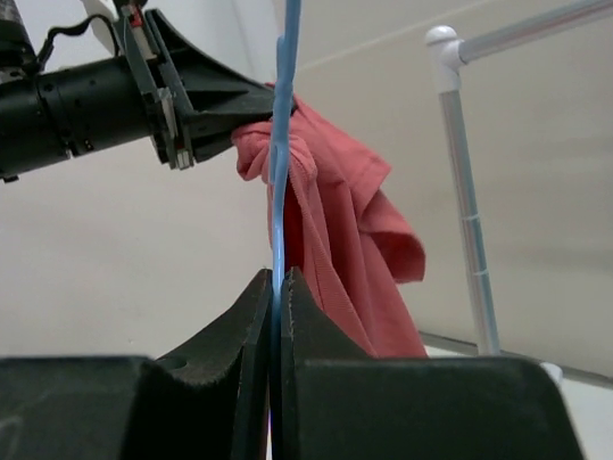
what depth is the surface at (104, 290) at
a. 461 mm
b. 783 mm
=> b
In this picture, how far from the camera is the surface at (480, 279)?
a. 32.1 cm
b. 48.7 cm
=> b
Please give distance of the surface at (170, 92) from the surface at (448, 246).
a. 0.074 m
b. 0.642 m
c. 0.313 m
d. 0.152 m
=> b
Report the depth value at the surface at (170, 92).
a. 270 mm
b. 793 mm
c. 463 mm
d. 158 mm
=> a
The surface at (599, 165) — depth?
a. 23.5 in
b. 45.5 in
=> a
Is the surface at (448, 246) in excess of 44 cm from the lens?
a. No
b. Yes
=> b
